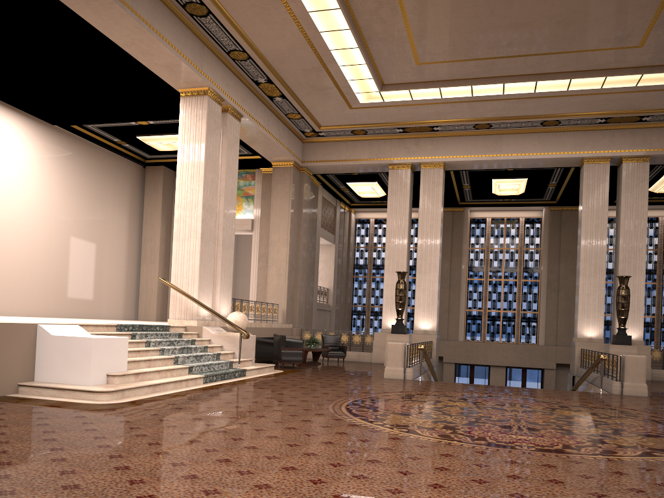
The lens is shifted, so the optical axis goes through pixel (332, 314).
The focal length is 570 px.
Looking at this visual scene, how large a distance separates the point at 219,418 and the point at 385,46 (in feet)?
32.3

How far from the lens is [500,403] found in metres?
9.33

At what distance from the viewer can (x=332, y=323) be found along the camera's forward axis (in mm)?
23731

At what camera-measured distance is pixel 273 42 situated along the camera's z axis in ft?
41.4

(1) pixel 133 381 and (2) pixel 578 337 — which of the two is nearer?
(1) pixel 133 381

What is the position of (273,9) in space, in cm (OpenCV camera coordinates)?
(-115, -603, 1129)

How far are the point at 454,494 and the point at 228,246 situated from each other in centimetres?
1119

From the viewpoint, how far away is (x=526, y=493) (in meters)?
4.08

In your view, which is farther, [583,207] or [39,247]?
[583,207]

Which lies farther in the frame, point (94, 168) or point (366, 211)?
point (366, 211)

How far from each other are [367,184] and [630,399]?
12994 millimetres

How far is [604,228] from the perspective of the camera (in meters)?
16.6

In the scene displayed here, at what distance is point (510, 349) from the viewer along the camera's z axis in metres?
23.2

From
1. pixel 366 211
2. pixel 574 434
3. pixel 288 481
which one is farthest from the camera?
pixel 366 211

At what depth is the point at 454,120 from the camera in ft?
55.0

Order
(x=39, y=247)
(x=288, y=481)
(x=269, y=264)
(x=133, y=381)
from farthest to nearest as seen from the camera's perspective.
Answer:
(x=269, y=264) > (x=39, y=247) > (x=133, y=381) > (x=288, y=481)

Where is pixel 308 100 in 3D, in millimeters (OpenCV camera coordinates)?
(-638, -5926, 15838)

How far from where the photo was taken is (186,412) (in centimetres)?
690

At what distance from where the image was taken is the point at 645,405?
32.2 ft

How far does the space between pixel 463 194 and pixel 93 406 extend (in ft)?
60.4

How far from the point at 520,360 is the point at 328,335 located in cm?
959

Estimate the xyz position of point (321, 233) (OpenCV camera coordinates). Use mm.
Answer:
(-410, -3096, 21887)

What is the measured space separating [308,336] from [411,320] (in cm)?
768
